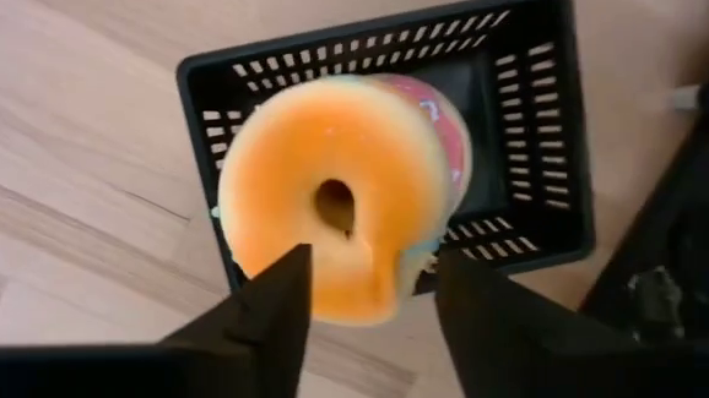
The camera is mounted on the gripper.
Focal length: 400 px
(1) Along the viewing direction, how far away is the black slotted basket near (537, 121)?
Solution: 18.1 centimetres.
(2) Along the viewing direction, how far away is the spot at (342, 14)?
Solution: 20.0 centimetres.
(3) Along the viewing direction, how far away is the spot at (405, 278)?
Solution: 13.0 centimetres.
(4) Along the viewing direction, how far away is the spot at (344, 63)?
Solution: 17.4 centimetres.
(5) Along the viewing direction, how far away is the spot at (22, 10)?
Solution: 18.6 centimetres.
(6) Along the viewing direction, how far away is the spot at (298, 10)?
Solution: 19.8 centimetres.
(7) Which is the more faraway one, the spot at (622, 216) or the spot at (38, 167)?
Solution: The spot at (622, 216).
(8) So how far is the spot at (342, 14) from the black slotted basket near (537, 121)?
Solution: 10.8 centimetres.
